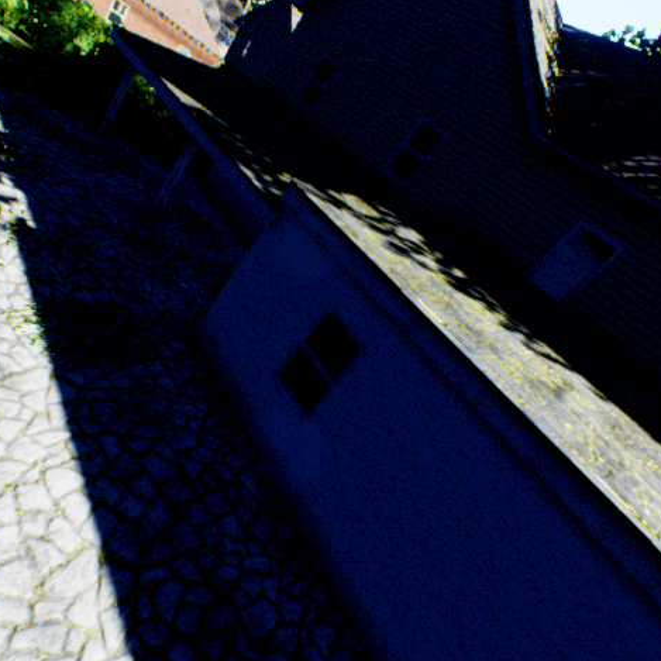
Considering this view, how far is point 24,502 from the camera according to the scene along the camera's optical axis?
4221 mm

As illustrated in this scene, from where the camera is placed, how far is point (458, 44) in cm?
1186

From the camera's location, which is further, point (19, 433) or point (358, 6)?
point (358, 6)

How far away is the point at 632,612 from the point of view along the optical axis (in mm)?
4208

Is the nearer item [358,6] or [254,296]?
[254,296]

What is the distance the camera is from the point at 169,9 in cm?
3100

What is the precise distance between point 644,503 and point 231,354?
5.93 metres

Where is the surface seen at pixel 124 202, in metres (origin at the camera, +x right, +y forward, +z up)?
(-5.32, 11.27, 3.30)

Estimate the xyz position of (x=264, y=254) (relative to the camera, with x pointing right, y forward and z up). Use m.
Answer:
(-1.17, 7.73, 1.31)

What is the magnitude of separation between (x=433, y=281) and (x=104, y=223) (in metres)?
7.34

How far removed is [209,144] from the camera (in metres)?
9.09

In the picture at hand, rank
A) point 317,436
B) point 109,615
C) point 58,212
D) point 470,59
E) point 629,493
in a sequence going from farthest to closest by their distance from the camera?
point 470,59, point 58,212, point 317,436, point 629,493, point 109,615

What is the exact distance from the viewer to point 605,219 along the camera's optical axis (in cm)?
935

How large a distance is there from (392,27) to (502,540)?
13.7 meters

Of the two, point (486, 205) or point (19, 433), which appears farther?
point (486, 205)

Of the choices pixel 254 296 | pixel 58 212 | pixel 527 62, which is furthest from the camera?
pixel 527 62

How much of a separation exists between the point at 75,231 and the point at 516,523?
8.93m

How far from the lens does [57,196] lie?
30.4ft

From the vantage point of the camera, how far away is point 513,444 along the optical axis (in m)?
4.93

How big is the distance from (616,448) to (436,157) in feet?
28.4

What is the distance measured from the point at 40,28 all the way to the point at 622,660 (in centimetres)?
2371

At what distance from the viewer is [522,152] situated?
10.5 m

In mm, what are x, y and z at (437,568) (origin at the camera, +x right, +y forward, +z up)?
(1207, 5249, -2735)
